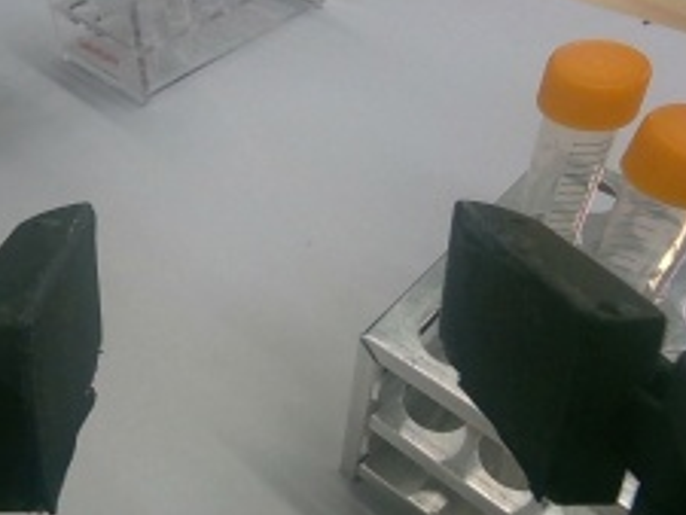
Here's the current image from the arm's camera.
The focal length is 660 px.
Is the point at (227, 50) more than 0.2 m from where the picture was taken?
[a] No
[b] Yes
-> [b] Yes
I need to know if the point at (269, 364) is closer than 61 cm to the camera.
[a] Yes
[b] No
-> [a] Yes
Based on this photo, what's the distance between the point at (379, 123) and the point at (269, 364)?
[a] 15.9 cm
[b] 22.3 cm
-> [a] 15.9 cm
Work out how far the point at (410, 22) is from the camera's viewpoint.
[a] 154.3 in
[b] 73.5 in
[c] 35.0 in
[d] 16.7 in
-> [d] 16.7 in
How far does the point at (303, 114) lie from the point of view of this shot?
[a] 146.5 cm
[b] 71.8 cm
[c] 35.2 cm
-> [c] 35.2 cm
